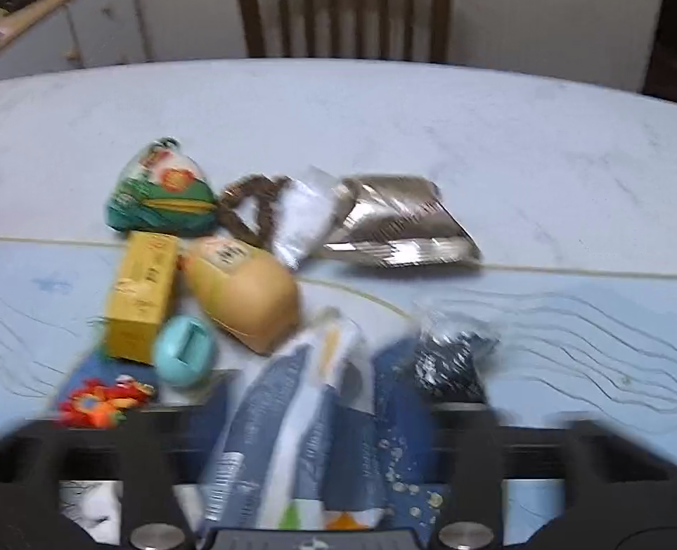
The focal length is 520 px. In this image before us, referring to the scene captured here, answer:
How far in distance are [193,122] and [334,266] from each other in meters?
0.23

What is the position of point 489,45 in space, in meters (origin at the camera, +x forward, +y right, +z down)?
(1.123, 0.361, -0.535)

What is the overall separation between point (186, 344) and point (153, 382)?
0.03 metres

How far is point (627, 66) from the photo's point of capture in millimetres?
1101

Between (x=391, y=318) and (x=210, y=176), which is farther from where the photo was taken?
(x=210, y=176)

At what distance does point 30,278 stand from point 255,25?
33.93 inches

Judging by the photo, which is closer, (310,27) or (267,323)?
(267,323)

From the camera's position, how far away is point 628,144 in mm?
424

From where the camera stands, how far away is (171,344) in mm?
261

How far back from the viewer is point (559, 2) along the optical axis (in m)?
1.02

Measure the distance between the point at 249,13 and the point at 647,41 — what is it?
954 millimetres

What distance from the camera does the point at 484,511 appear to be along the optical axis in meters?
0.06

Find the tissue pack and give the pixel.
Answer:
(280,442)

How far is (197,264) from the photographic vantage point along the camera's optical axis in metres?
0.28

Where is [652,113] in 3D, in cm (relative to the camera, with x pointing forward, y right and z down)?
(46.4, 33.3, -16.5)

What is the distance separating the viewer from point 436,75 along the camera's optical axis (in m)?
0.51

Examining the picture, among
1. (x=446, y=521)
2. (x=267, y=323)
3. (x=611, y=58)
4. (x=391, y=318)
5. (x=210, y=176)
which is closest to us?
(x=446, y=521)

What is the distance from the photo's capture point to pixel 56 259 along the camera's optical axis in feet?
1.13
